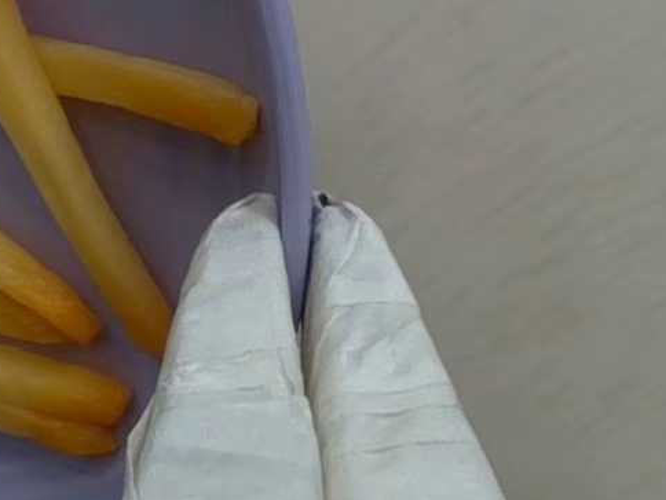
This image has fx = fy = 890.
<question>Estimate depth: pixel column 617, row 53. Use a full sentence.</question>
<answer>Seen from the camera, pixel column 617, row 53 lies at a depth of 20.9 cm.</answer>
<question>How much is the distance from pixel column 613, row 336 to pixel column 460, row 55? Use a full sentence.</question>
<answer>The vector from pixel column 613, row 336 to pixel column 460, row 55 has a length of 8.2 cm.</answer>
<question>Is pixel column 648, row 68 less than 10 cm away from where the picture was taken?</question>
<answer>no</answer>
